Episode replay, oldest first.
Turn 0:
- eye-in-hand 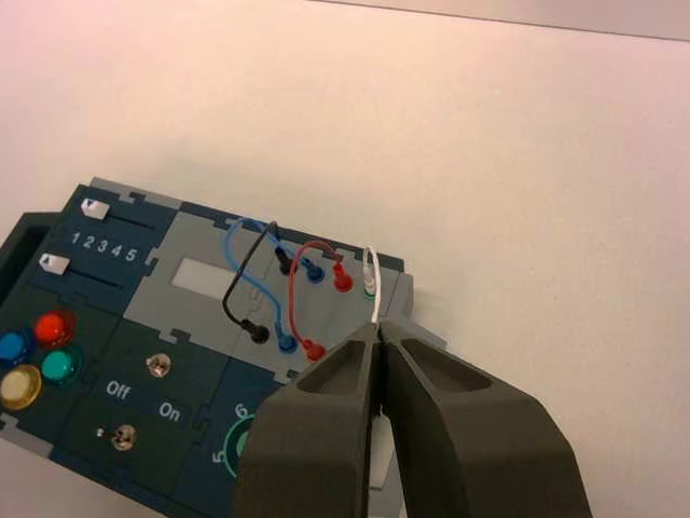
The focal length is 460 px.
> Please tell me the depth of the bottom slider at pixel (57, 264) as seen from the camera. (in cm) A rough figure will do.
~38 cm
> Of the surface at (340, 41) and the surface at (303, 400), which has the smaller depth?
the surface at (303, 400)
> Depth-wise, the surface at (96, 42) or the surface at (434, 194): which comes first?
the surface at (434, 194)
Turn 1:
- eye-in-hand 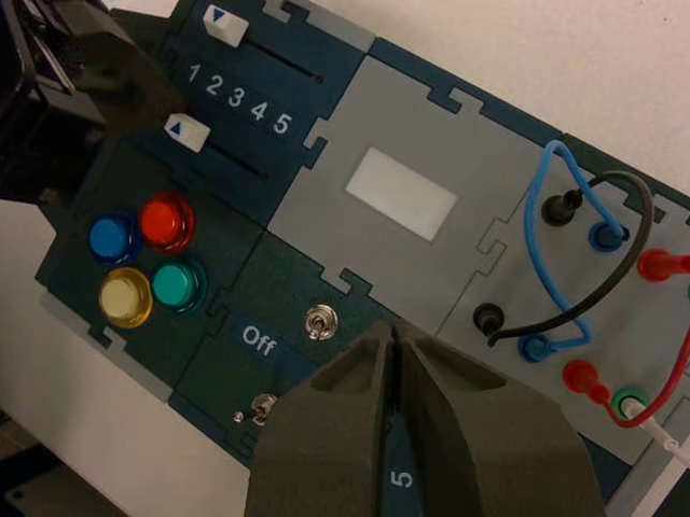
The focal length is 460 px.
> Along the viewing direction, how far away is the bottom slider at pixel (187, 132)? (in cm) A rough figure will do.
~24 cm
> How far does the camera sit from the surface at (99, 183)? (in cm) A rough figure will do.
~26 cm
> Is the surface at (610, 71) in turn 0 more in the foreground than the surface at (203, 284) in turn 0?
no
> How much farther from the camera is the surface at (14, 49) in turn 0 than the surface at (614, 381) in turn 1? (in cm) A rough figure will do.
46 cm
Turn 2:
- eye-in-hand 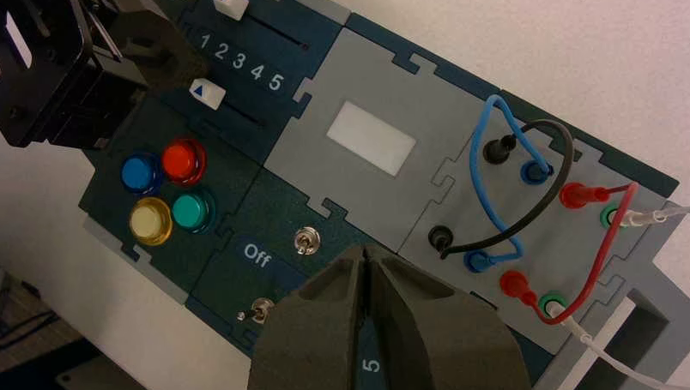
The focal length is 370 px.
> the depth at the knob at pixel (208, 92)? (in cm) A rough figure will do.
~23 cm
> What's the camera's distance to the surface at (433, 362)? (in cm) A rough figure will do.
~7 cm
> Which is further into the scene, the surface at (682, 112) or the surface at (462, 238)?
the surface at (682, 112)
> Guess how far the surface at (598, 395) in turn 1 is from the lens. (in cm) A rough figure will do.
~17 cm
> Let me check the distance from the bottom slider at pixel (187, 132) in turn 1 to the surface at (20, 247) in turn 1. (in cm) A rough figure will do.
~24 cm
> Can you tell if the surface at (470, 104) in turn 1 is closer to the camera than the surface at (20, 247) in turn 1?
yes
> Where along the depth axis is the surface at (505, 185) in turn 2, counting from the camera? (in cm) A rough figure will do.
~20 cm
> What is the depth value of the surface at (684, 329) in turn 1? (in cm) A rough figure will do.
~18 cm
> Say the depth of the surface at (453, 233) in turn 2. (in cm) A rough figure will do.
~20 cm
